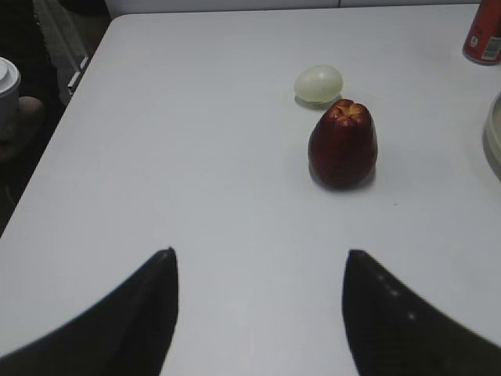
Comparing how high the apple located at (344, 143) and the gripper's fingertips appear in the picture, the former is higher.
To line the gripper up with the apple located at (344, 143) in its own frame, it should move 3.4 in right and 1.1 in down.
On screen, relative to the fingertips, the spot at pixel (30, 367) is lower.
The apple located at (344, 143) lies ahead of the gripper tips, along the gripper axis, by 10.4 in.
